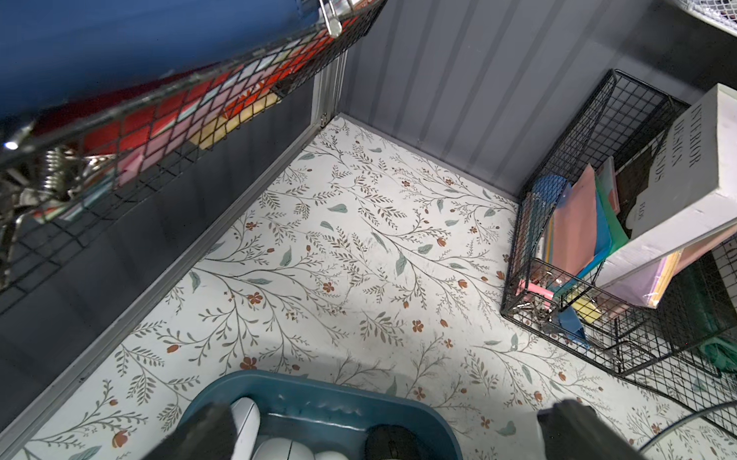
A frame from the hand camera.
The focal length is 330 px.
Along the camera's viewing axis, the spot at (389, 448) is 12.8 in out.
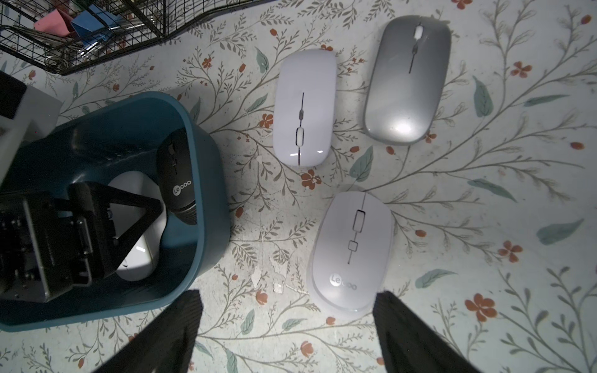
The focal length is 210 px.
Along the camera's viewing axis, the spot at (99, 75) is 11.6 in out.
